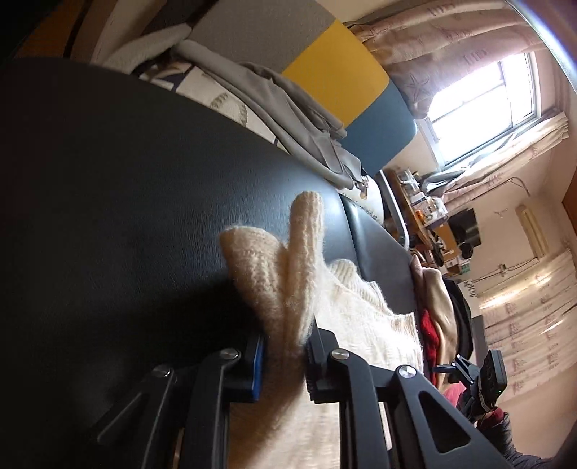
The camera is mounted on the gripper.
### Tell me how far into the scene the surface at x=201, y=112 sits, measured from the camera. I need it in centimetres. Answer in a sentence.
The camera is separated from the surface at x=201, y=112 by 26.7 cm.

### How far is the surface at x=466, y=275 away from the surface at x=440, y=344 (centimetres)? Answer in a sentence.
The distance from the surface at x=466, y=275 to the surface at x=440, y=344 is 282.1 cm.

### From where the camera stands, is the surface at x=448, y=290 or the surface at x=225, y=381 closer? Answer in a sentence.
Of the surface at x=448, y=290 and the surface at x=225, y=381, the shallower in depth is the surface at x=225, y=381.

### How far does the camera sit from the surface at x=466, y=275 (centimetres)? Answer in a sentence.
The scene depth at the surface at x=466, y=275 is 238.4 cm.

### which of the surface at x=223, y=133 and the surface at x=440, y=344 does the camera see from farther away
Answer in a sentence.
Between the surface at x=223, y=133 and the surface at x=440, y=344, the one lying at greater depth is the surface at x=440, y=344.

